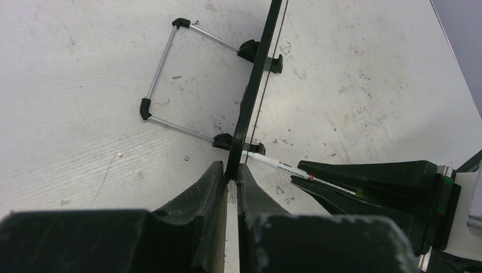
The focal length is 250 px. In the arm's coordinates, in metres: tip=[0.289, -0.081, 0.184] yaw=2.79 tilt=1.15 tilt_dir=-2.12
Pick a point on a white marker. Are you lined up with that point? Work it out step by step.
White marker: pixel (290, 170)
Where the gripper would land if lowered vertically: (180, 181)
Error right in the picture ≈ 0.103 m
Error up in the picture ≈ 0.011 m
Picture right, in the arm's axes = (cos(yaw), sin(yaw)) = (cos(2.79), sin(2.79)) = (-0.939, 0.344)
Picture up, in the arm's axes = (-sin(yaw), cos(yaw)) = (-0.344, -0.939)
Move = error right × picture right + error up × picture up = 0.103 × (-0.939, 0.344) + 0.011 × (-0.344, -0.939) = (-0.101, 0.025) m
New position = tip + move = (0.289, -0.081) + (-0.101, 0.025) = (0.188, -0.056) m
Length of the move = √((-0.101)² + 0.025²) = 0.104 m
Lined up (within 0.02 m)? 0.104 ≥ 0.02, so no
